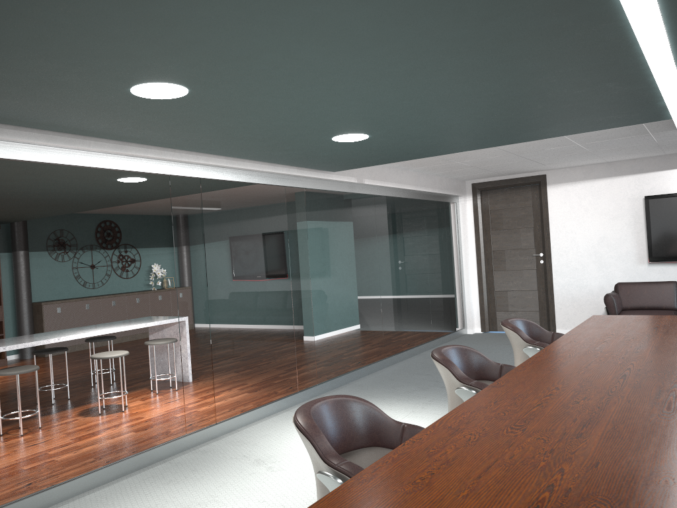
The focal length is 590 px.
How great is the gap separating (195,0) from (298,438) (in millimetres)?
3110

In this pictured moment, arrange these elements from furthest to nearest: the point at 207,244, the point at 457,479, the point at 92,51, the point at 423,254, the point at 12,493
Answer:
the point at 423,254 → the point at 207,244 → the point at 12,493 → the point at 92,51 → the point at 457,479

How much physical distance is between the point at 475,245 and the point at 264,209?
4.40 m

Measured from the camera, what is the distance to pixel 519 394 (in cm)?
215

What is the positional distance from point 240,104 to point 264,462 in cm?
217

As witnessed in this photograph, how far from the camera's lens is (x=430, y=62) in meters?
2.43

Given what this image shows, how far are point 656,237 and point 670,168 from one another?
841 millimetres

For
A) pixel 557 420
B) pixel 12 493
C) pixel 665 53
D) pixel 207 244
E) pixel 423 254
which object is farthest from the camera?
pixel 423 254

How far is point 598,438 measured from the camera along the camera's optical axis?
64.2 inches

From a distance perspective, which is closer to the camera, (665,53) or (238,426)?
(665,53)

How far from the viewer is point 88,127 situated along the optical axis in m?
3.18

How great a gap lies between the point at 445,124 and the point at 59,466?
3328 mm

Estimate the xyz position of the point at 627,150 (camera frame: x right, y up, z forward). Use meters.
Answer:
(3.19, 1.14, 6.46)

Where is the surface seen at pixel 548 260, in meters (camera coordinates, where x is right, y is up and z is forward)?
(2.81, -0.09, 7.86)

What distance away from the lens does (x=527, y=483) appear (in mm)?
1357

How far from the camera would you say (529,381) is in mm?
2335

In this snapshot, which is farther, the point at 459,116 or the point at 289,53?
the point at 459,116

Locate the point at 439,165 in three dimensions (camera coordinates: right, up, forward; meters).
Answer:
(1.15, 1.01, 6.69)

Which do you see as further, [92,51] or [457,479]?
[92,51]

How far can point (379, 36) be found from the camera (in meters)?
2.10

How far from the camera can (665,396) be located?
2003mm

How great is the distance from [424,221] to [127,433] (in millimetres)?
4361

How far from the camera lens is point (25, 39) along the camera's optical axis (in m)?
1.92
